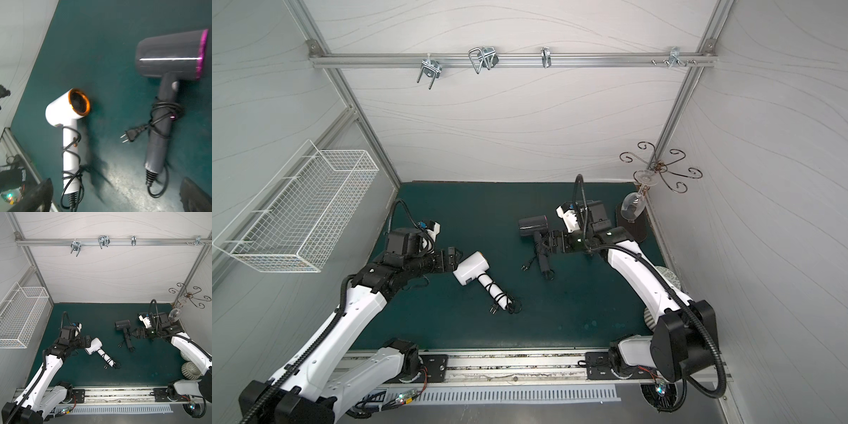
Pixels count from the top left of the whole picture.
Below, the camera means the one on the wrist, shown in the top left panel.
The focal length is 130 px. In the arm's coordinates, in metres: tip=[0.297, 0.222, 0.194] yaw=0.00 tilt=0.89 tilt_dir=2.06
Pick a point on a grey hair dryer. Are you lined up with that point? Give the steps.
Grey hair dryer: pixel (171, 54)
Where the gripper would land if lowered vertically: (161, 168)
Gap right in the image: about 0.040 m
Gap up in the image: about 0.176 m
Image right, in the arm's axes = (cos(yaw), sin(yaw)) = (cos(0.00), sin(0.00)) = (1.000, 0.000)
Image up, in the arm's axes = (-sin(yaw), cos(yaw)) = (0.000, 1.000)
Move = gap right * image right + gap up * image up = 0.040 * (1.000, 0.000) + 0.176 * (0.000, 1.000) = (0.040, 0.176) m
Target = tip + move = (0.297, 0.222) + (0.040, 0.176) = (0.337, 0.398) m
Length of the move = sqrt(0.040^2 + 0.176^2) = 0.180 m
Lined up (within 0.02 m)? 0.180 >= 0.02, so no
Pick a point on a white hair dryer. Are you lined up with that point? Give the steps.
White hair dryer: pixel (65, 107)
Where the gripper would land if lowered vertically: (161, 168)
Gap right in the image: about -0.216 m
Gap up in the image: about 0.125 m
Image right, in the arm's axes = (cos(yaw), sin(yaw)) = (cos(0.00), sin(0.00)) = (1.000, 0.000)
Image up, in the arm's axes = (-sin(yaw), cos(yaw)) = (0.000, 1.000)
Move = gap right * image right + gap up * image up = -0.216 * (1.000, 0.000) + 0.125 * (0.000, 1.000) = (-0.216, 0.125) m
Target = tip + move = (0.297, 0.222) + (-0.216, 0.125) = (0.081, 0.347) m
Length of the move = sqrt((-0.216)^2 + 0.125^2) = 0.250 m
Lined up (within 0.02 m)? 0.250 >= 0.02, so no
